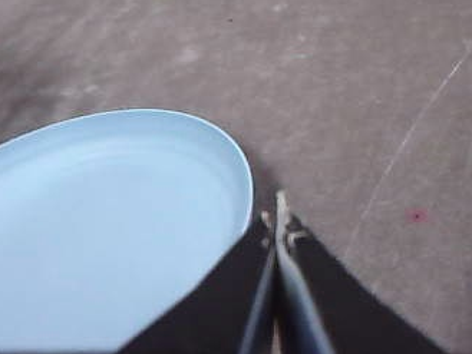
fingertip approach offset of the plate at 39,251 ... 16 cm.
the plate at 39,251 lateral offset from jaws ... Left by 12 cm.
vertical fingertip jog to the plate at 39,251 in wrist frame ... Down by 11 cm.
